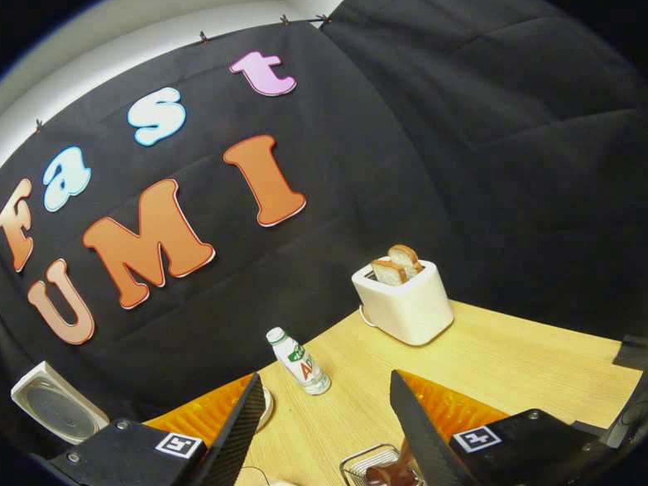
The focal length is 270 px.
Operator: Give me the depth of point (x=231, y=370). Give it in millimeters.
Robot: roughly 753 millimeters
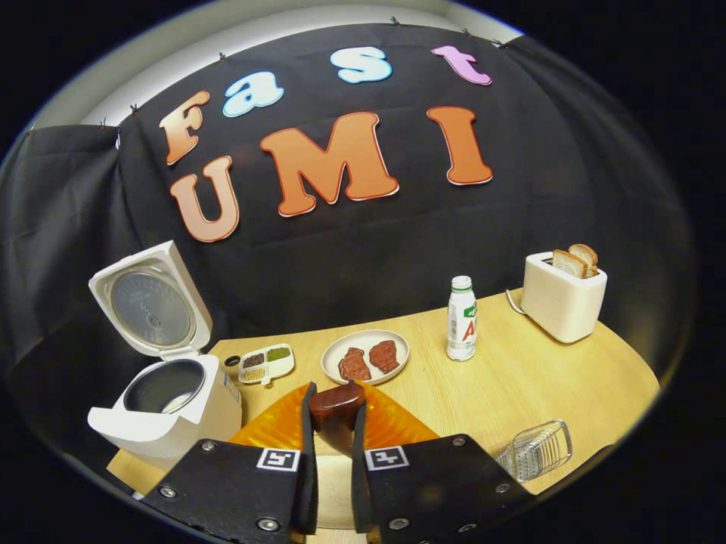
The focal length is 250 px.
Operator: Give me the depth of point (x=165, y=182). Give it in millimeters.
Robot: roughly 601 millimeters
